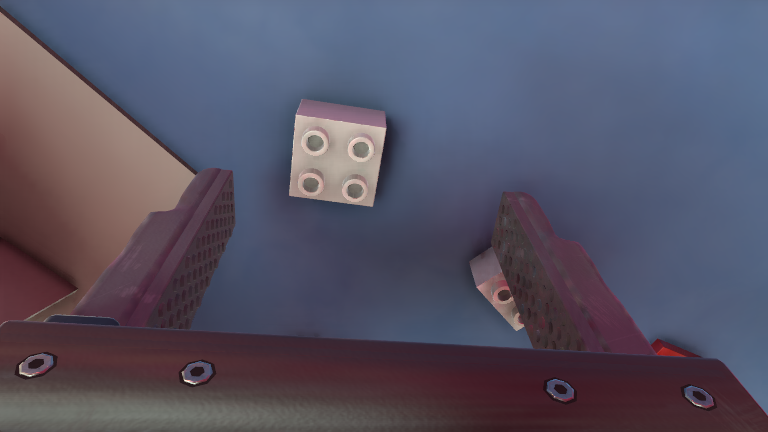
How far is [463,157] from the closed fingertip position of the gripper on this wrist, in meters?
0.058

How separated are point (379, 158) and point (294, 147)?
0.030 m

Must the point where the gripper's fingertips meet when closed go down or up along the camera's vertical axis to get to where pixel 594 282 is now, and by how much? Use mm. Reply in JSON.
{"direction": "down", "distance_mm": 18}

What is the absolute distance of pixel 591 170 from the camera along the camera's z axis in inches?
8.16

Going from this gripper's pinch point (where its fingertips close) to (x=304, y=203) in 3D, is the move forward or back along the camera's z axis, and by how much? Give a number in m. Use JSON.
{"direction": "forward", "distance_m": 0.048}

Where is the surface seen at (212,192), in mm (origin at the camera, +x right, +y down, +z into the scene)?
(-48, -7, 141)

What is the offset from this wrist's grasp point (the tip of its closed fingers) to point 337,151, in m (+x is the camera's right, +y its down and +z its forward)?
(-0.011, -0.020, 0.016)

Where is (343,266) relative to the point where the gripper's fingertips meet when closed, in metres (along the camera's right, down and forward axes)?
(-0.013, 0.025, 0.064)

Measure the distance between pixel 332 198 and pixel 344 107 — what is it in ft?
0.112

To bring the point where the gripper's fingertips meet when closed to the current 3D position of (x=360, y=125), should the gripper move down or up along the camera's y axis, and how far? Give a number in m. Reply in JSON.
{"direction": "up", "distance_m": 0.029}

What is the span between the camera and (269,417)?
0.063 meters

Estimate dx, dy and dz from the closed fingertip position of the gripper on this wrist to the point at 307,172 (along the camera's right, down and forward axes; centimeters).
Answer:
(-2.2, -1.3, 1.6)

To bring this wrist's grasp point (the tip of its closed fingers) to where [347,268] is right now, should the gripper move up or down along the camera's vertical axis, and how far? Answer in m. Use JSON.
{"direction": "down", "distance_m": 0.026}

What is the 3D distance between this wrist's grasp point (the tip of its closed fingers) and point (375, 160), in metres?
0.025

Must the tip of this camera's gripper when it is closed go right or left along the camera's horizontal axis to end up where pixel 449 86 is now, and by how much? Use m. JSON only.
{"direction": "right", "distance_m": 0.030}

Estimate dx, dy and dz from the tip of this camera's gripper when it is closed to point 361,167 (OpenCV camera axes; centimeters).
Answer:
(-0.3, -1.5, 2.0)

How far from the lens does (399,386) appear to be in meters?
0.070

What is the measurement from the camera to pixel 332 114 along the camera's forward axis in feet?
0.589

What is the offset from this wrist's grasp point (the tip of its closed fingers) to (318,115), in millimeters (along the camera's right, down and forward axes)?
(-18, -32, 12)

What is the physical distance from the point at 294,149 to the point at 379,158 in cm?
3.0
